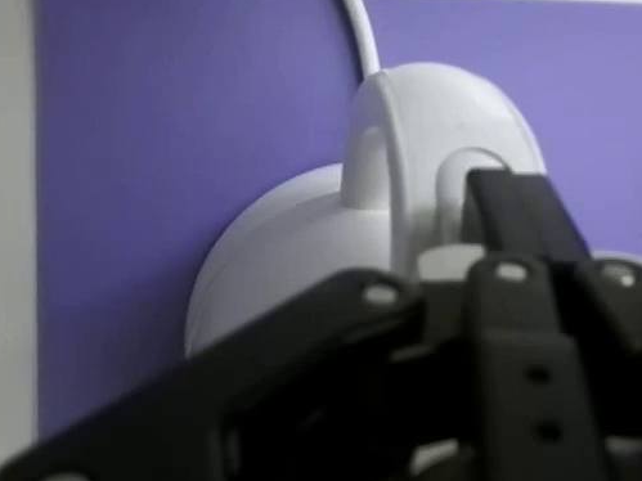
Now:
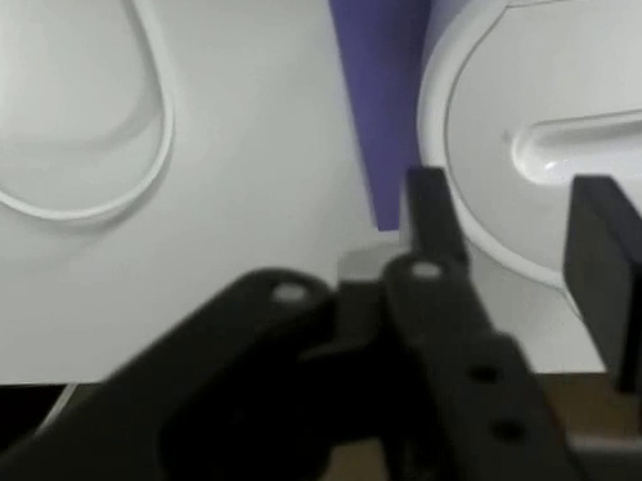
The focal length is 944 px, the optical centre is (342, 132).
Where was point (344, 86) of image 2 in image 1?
[37, 429]
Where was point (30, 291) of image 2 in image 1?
out of view
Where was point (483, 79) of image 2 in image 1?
out of view
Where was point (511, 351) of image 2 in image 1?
on the gripper
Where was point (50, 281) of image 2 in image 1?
out of view
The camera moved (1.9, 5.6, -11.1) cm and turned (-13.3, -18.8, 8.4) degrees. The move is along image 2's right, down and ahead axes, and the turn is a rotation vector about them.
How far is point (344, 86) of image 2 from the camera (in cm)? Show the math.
Match in image 1: (37, 429)
Lens distortion: small
With the camera's turn undone = (37, 429) rotated by (13.3, 18.8, -8.4) degrees = (390, 208)
Disparity in y = 208 - 86 = 122 px
Pixels from centre = 208 - 132 = 76 px
Depth = (focal length × move down - pixels from centre × move ahead) / disparity = (944 × 5.6 - 76 × (-11.1)) / 122 = (5286.4 - (-843.6)) / 122 = 6130 / 122 = 50.2 cm
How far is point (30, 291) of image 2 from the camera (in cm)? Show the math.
Match in image 1: out of view, so can't triangulate
Depth ≈ 59.9 cm
